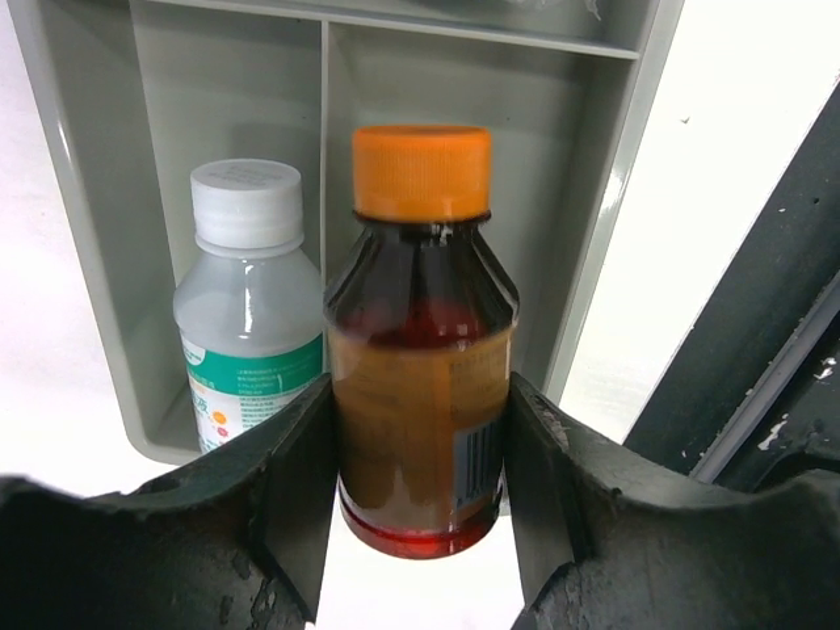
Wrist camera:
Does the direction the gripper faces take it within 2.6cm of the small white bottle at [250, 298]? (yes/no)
no

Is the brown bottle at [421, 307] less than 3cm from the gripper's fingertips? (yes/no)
no

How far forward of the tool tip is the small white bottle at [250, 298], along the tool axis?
approximately 0.5in

